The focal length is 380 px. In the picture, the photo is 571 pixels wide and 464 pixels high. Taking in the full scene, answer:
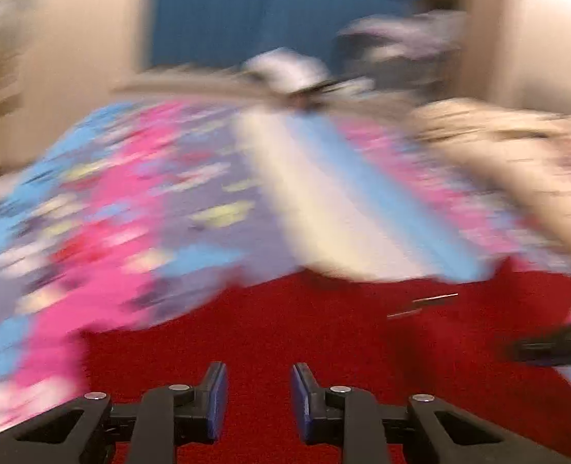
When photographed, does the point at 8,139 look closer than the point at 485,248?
No

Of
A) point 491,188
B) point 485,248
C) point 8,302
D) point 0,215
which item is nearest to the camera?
point 8,302

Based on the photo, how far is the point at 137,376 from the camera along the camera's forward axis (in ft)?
0.864

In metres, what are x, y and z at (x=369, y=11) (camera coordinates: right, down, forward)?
(0.618, -1.609, 2.394)

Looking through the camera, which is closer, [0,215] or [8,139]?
[0,215]

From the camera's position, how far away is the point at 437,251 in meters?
0.588

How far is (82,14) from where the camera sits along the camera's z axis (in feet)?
4.838

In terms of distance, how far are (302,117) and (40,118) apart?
4.369ft

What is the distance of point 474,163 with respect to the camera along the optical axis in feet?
3.735

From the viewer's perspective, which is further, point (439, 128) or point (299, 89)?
point (299, 89)

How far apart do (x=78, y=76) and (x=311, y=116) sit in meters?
1.178

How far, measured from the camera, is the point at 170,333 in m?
0.308

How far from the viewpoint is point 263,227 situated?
0.546 metres

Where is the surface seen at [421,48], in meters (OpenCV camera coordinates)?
(0.827, -1.130, 2.038)

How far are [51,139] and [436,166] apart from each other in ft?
5.919

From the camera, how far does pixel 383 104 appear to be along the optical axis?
7.009ft

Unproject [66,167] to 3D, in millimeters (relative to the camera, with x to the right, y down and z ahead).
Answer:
(-426, -139, 659)

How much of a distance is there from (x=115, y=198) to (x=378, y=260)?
40.7cm

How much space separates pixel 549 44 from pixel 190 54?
2288 mm

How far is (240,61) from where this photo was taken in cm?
238.8

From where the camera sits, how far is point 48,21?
1.416m

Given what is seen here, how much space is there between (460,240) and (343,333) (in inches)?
16.49

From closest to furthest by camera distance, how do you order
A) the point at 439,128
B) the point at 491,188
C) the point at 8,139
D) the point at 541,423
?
the point at 541,423 → the point at 491,188 → the point at 439,128 → the point at 8,139
